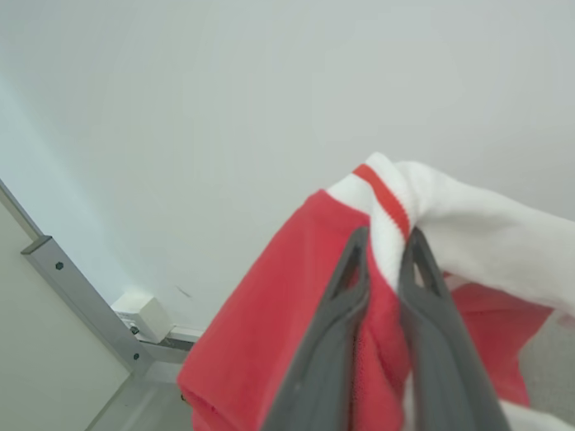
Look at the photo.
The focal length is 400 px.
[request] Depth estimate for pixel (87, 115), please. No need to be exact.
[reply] Roughly 65 centimetres from the viewpoint.
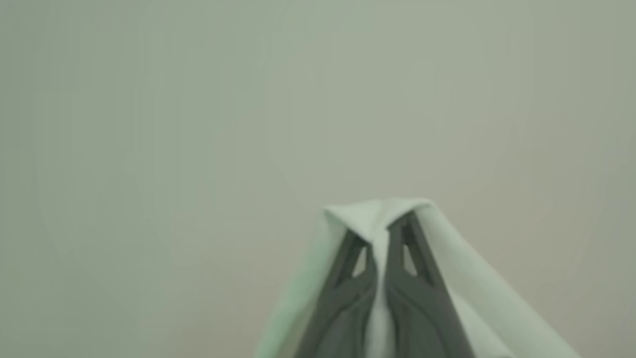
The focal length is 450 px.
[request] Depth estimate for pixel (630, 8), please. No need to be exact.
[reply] Roughly 37 centimetres from the viewpoint.
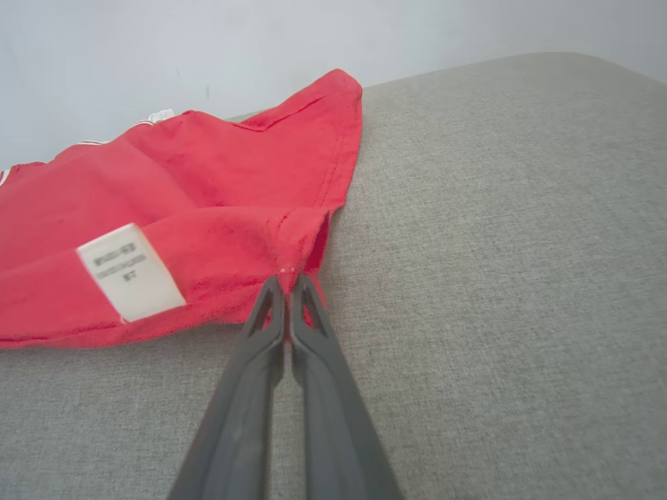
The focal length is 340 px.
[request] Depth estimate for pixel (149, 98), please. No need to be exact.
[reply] Roughly 53 centimetres from the viewpoint.
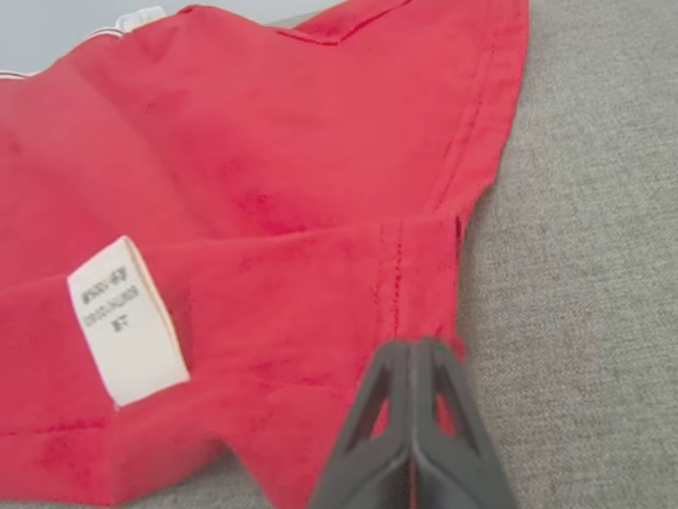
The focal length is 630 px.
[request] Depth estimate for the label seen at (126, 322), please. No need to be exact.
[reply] Roughly 15 centimetres from the viewpoint.
